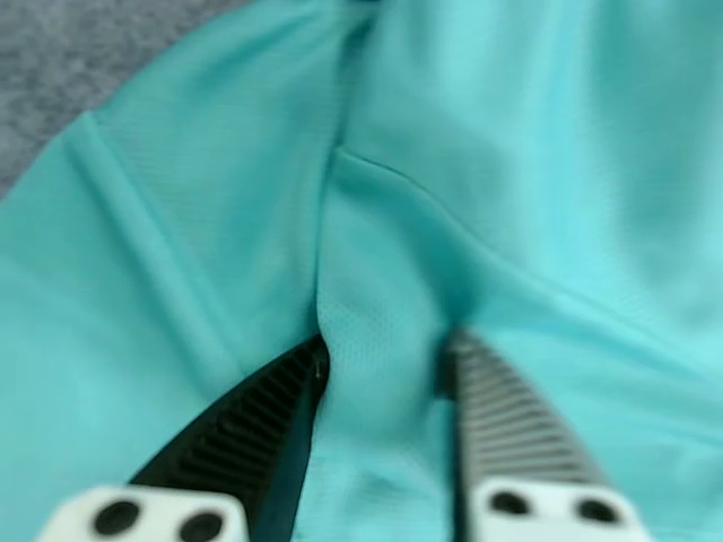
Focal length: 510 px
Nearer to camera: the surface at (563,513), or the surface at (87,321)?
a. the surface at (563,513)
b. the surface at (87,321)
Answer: a
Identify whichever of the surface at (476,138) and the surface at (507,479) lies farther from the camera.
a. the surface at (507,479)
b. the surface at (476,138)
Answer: b
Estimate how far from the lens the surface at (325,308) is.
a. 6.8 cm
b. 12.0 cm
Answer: b
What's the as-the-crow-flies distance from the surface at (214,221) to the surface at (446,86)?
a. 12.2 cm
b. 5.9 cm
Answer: b
